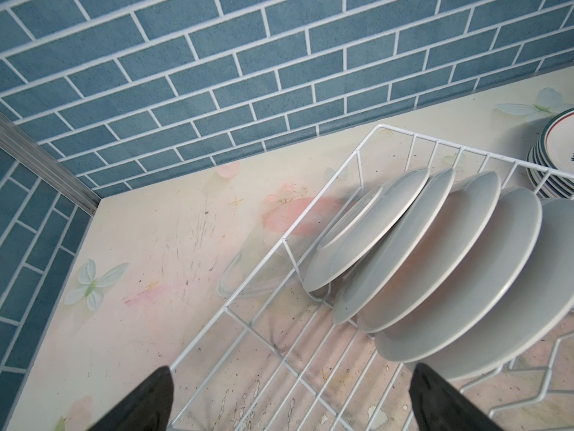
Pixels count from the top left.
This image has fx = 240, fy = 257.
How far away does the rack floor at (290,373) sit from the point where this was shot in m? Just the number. 0.277
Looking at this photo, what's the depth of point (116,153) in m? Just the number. 0.532
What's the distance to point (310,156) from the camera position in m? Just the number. 0.497
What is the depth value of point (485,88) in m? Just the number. 0.534
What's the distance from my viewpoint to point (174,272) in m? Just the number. 0.403
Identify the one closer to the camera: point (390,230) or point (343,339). point (390,230)
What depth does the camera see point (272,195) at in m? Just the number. 0.457
